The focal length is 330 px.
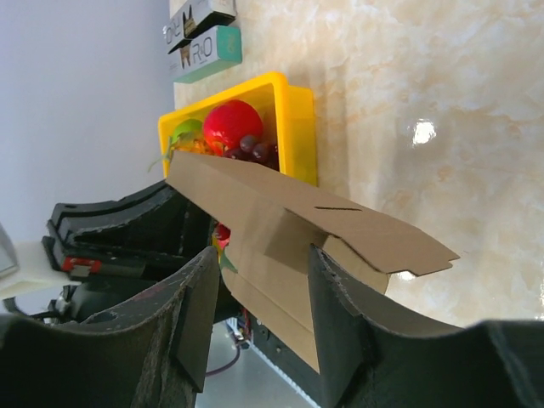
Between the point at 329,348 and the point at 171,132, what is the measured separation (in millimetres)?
584

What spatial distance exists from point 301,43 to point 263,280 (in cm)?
28.2

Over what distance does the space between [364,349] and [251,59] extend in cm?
47.9

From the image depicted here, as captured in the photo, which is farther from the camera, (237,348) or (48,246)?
(237,348)

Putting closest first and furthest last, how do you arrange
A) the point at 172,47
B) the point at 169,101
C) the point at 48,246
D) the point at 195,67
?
the point at 48,246, the point at 195,67, the point at 172,47, the point at 169,101

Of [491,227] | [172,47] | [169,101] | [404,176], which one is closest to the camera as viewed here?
[491,227]

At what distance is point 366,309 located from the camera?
8.0 centimetres

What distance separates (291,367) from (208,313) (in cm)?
43.6

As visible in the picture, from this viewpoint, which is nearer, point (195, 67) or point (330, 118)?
point (330, 118)

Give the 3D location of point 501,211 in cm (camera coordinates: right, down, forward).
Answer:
(17.8, 0.3, 25.5)

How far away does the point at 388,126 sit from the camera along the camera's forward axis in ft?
1.05

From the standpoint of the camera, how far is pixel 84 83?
2.118 feet

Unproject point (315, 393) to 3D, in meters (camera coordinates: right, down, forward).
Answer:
(0.061, 0.259, 0.460)

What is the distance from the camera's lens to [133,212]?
22.4 centimetres

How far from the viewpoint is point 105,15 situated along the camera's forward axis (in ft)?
2.11

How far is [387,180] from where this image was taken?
1.085 ft

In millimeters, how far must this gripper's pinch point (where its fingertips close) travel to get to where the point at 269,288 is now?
139

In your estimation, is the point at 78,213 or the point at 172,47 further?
the point at 172,47

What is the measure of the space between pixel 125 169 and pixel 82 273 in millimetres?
589

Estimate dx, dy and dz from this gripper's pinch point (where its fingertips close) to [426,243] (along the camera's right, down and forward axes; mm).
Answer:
(87, 0, 30)

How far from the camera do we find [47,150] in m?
0.63

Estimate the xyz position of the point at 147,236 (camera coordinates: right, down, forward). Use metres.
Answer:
(-0.086, 0.021, 0.231)

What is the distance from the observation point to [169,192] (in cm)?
24.2

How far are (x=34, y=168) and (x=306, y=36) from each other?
0.56 metres

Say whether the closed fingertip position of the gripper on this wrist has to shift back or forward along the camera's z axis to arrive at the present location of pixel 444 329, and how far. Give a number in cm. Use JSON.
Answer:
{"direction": "back", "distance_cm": 8.4}

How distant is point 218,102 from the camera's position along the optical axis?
1.457 ft

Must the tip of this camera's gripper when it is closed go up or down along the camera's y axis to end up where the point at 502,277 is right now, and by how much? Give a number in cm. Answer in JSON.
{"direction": "down", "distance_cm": 3.6}
